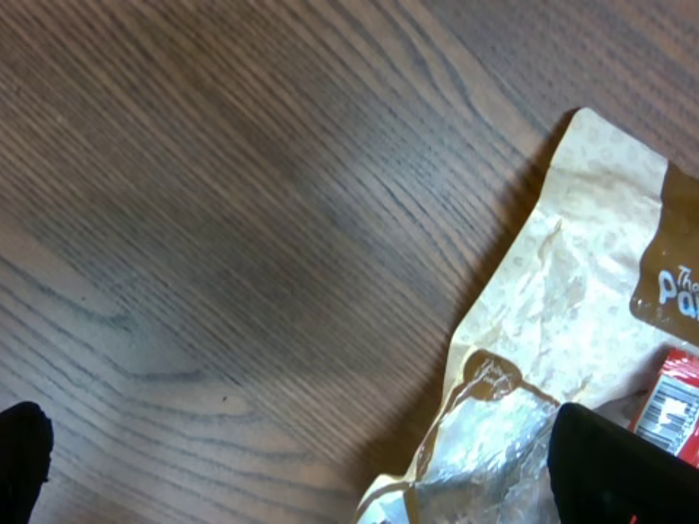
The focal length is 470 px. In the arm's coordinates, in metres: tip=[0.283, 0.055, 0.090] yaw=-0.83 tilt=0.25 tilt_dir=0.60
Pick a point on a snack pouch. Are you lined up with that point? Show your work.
Snack pouch: at (622, 283)
Spot straight below the gripper: (280, 295)
Gap right in the image ≈ 0.121 m
Gap up in the image ≈ 0.012 m
Image right, in the arm's axes = (cos(yaw), sin(yaw)) = (cos(-0.83), sin(-0.83)) = (0.675, -0.738)
Image up, in the arm's axes = (-sin(yaw), cos(yaw)) = (0.738, 0.675)
Move = gap right × image right + gap up × image up = 0.121 × (0.675, -0.738) + 0.012 × (0.738, 0.675) = (0.091, -0.081) m
Goal = tip + move = (0.283, 0.055) + (0.091, -0.081) = (0.374, -0.026) m
Distance to move = √(0.091² + (-0.081)²) = 0.122 m
Lined up (within 0.02 m)? 0.122 ≥ 0.02, so no
